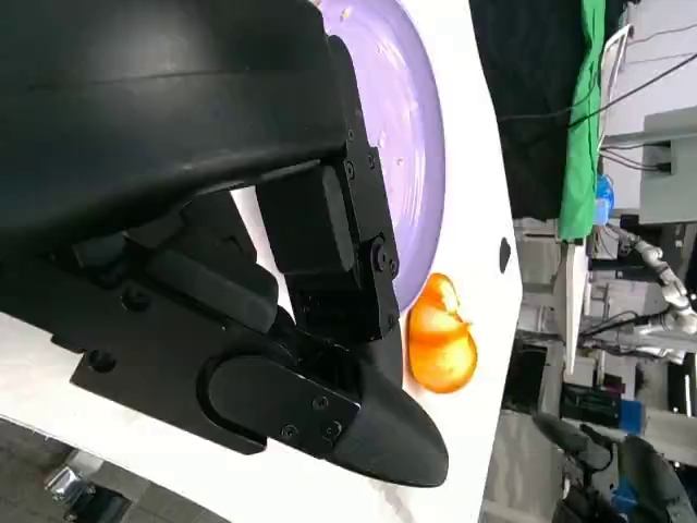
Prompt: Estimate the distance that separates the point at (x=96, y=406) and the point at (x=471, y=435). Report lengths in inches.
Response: Approx. 19.3in

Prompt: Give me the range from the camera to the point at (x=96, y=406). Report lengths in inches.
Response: Approx. 5.9in

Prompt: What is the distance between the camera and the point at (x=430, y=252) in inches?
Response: Approx. 13.2in

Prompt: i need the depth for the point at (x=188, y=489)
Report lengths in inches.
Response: Approx. 7.2in

